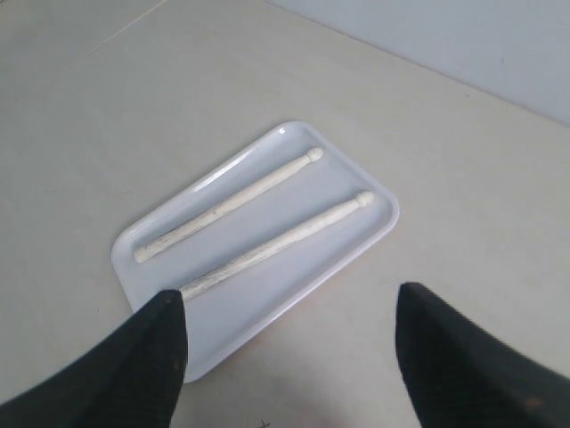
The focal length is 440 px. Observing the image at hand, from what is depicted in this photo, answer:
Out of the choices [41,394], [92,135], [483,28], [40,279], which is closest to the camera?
[41,394]

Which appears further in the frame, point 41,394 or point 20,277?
point 20,277

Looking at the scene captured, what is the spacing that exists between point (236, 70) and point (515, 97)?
34.7cm

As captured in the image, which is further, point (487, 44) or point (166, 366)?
point (487, 44)

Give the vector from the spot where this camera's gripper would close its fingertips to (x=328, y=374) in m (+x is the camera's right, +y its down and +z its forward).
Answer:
(0.033, 0.105, 0.225)

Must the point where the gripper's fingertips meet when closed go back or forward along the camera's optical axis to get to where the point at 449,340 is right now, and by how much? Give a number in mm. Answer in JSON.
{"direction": "back", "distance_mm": 33}

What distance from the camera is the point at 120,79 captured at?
2.227ft

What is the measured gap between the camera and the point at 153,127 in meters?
0.589

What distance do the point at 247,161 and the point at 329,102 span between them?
0.121 m

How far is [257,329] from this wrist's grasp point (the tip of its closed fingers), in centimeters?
26.7

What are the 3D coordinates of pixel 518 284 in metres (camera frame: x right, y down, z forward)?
(0.182, 0.068, 0.344)

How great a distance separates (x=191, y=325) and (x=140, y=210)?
16.6cm

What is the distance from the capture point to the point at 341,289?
38.2cm

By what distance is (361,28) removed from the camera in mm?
557

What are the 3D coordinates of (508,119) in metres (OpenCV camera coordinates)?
(0.222, -0.076, 0.435)

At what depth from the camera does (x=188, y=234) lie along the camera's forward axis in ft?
1.506

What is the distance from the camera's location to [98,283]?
462mm

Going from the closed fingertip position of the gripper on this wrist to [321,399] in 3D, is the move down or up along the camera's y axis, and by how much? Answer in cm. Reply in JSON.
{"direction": "down", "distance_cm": 12.0}

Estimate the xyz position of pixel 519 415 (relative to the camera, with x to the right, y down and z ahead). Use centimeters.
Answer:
(3.3, 3.1, 6.2)

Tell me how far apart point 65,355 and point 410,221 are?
0.350 meters

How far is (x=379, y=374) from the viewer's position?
334mm

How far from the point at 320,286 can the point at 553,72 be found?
284mm

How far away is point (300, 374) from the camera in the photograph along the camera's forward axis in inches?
13.84

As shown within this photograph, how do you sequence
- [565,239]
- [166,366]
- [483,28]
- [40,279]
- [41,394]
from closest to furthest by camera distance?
1. [41,394]
2. [166,366]
3. [565,239]
4. [483,28]
5. [40,279]

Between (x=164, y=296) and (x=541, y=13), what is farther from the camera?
(x=541, y=13)

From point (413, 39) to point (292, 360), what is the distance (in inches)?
14.57

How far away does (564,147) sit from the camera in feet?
1.328
